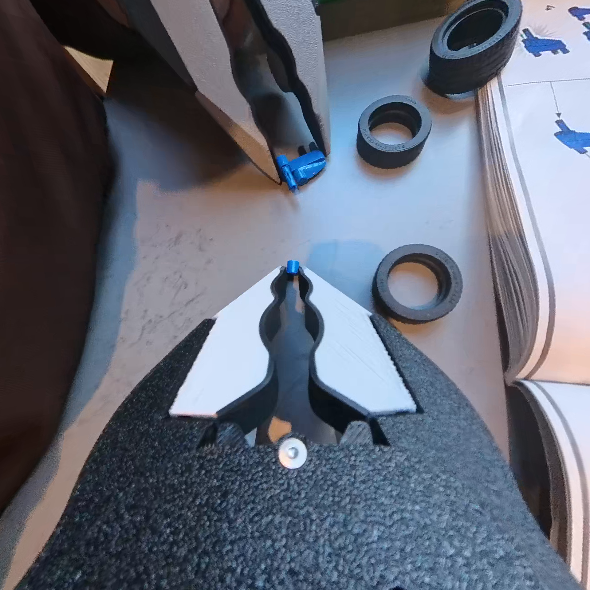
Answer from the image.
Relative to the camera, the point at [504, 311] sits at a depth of 12.6 cm.
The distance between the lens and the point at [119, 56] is 22.6 cm.
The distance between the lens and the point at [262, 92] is 19.2 cm.
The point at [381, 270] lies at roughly 13.3 cm from the camera.
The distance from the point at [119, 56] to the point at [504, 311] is 36.3 cm.
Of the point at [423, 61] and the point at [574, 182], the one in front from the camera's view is the point at [574, 182].
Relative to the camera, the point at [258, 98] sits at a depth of 19.1 cm.
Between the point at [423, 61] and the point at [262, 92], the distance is 11.7 cm.
